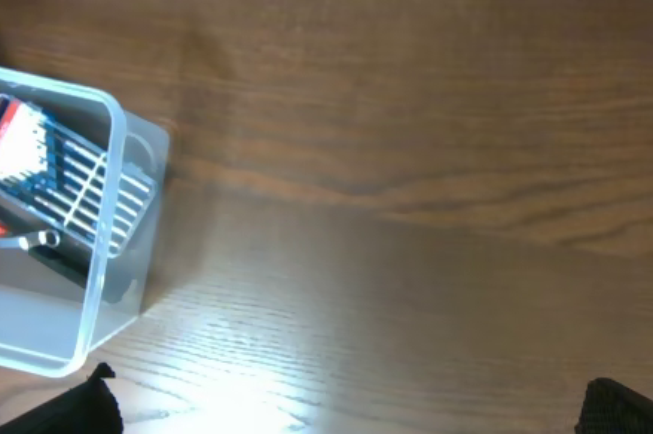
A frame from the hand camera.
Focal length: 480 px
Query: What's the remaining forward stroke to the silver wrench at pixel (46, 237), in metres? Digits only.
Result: 0.28
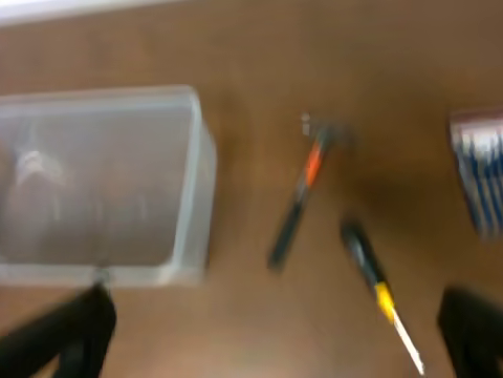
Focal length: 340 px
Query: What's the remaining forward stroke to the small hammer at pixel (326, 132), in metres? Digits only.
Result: 0.33
